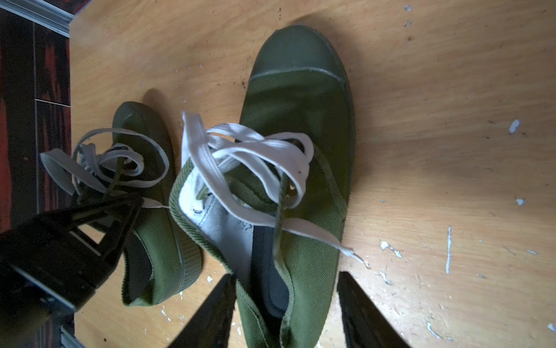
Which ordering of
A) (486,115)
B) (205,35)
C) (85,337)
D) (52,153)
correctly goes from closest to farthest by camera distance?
(486,115)
(52,153)
(205,35)
(85,337)

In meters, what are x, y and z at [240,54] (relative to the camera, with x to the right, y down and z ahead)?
(-0.046, -0.128, 0.225)

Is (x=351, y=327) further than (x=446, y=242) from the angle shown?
No

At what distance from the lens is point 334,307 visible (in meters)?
0.177

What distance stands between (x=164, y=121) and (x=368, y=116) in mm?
281

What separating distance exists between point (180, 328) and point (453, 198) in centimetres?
36.2

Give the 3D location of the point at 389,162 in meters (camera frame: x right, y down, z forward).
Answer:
(0.088, -0.008, 0.156)

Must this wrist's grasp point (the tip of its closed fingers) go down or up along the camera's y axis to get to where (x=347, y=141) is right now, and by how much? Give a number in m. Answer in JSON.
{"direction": "up", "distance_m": 0.073}

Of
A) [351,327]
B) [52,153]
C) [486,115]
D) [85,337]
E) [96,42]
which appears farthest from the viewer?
[85,337]

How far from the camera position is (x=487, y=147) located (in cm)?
12.9

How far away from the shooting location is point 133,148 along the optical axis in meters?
0.247

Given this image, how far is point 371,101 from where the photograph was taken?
161mm

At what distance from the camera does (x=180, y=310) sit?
283mm

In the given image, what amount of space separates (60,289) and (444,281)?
0.887 ft

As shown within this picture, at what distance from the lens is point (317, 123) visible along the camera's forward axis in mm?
147

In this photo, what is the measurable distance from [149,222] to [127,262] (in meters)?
0.060

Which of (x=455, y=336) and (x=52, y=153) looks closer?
(x=455, y=336)

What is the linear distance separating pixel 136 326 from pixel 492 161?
51.5 centimetres

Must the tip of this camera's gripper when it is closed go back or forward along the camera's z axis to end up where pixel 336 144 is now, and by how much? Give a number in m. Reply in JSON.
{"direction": "forward", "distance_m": 0.052}

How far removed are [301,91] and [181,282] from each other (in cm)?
24.1

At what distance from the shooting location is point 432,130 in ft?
0.469

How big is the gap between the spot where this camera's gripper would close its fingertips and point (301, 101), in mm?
119

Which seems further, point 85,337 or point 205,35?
point 85,337

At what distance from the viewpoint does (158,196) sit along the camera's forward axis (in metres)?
0.235

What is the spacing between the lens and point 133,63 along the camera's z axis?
333 millimetres

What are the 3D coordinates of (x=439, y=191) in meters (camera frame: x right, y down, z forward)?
(0.116, 0.013, 0.141)

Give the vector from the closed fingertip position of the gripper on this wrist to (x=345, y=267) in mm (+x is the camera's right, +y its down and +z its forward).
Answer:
(58, 28, 77)
